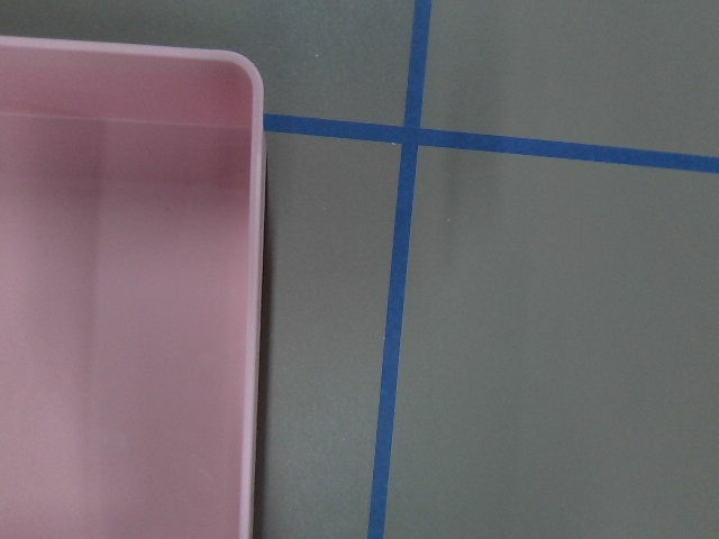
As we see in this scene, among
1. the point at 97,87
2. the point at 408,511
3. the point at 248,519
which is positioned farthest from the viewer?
the point at 408,511

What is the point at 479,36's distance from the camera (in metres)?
0.31

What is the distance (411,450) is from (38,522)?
0.752 feet

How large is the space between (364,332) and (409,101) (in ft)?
0.47

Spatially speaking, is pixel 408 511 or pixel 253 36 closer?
pixel 253 36

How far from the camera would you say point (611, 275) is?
32.9 cm

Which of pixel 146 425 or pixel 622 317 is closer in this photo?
pixel 146 425

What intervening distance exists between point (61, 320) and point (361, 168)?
0.647ft

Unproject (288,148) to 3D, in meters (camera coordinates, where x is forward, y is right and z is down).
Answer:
(0.308, -0.043, -0.071)

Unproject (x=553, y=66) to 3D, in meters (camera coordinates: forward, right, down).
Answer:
(0.317, 0.117, -0.123)

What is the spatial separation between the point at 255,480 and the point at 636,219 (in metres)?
0.29

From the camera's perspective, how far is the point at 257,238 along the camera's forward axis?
0.21 meters

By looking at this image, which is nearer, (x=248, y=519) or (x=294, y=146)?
(x=248, y=519)

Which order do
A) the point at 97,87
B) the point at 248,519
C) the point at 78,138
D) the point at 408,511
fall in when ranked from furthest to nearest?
the point at 408,511, the point at 78,138, the point at 97,87, the point at 248,519

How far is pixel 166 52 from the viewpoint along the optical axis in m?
0.20

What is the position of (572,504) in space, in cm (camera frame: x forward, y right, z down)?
(33.9, 13.8, 15.5)

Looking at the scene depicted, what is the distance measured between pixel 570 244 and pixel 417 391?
133mm

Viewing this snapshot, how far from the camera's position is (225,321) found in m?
0.31

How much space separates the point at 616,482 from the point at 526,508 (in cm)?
6.2

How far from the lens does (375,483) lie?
32.7 centimetres

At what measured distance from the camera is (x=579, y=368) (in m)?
0.33

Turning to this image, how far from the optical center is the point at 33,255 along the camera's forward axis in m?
0.30

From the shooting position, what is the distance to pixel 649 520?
1.127ft
